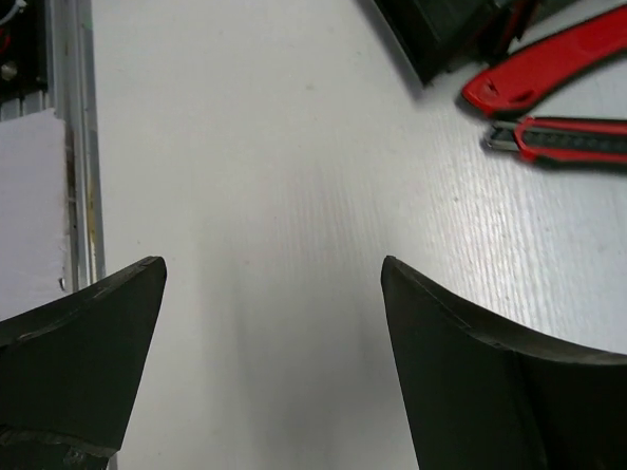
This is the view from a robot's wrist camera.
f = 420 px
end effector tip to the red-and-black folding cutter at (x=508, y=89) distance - 8.2 inches.
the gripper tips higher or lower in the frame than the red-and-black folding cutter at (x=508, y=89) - Lower.
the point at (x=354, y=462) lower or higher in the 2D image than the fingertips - Lower.
